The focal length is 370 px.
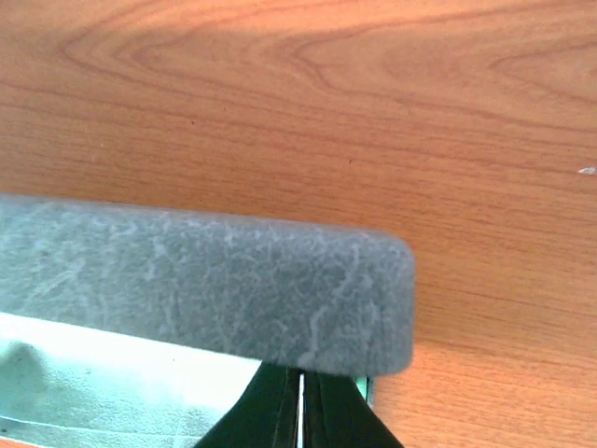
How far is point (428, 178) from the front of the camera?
0.396 ft

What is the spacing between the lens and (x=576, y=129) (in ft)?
0.370

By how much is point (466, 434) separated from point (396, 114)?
0.106m

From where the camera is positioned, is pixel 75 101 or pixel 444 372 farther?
pixel 75 101

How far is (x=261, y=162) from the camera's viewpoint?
0.433 ft

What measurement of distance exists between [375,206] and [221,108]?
0.067 m

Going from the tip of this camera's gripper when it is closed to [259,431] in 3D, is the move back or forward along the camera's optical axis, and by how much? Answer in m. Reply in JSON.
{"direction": "back", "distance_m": 0.043}

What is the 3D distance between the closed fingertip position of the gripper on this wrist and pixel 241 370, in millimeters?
36

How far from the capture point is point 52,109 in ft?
0.495

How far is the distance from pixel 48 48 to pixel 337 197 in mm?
138

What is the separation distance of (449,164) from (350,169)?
1.27 inches

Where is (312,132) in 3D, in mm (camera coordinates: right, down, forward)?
(5, -32, 129)

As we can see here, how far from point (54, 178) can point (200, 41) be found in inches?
3.22

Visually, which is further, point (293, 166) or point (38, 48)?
point (38, 48)

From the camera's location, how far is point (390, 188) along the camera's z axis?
0.404ft

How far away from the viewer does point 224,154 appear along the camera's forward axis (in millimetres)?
135

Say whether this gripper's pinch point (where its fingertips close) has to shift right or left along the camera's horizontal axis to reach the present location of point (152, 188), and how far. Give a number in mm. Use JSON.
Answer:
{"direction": "left", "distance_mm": 58}

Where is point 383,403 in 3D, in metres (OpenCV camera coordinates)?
(0.028, 0.060, 0.120)

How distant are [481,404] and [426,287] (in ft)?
0.131

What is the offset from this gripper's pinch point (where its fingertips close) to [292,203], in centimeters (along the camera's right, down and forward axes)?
(-0.4, -3.9, 3.4)

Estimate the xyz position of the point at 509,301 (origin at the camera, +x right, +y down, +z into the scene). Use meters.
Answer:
(0.067, 0.025, 0.114)

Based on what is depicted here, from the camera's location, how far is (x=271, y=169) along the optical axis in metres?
0.131

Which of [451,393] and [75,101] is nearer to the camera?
[451,393]

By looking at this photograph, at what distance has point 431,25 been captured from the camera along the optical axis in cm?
12.3

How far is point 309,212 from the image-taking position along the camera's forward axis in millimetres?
128
